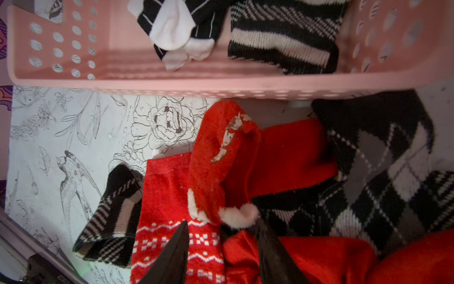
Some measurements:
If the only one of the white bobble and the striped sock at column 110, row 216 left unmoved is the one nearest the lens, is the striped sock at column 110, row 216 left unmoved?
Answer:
No.
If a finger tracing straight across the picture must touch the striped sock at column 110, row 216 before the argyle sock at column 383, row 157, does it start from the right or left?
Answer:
Left.
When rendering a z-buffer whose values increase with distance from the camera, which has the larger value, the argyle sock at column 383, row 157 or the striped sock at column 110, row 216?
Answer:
The striped sock.
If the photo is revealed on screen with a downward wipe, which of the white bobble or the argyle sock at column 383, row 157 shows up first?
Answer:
The argyle sock.
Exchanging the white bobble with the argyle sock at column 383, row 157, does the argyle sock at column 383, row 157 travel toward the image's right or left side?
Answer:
Left.
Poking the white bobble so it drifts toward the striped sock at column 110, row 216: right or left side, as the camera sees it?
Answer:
Right.
